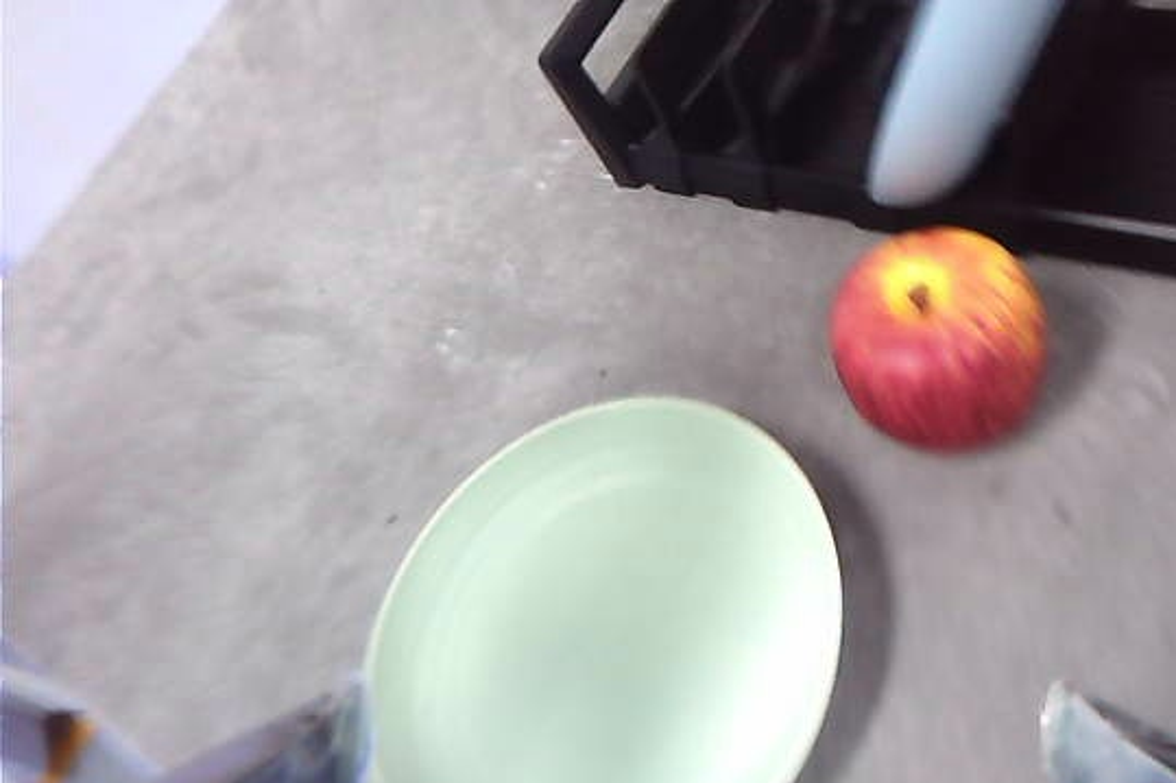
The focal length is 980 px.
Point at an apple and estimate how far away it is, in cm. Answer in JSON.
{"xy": [939, 332], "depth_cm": 31.4}
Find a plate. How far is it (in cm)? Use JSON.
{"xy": [607, 657], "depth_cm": 38.6}
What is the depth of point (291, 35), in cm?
71.8
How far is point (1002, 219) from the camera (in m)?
0.381
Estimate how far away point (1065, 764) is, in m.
0.126
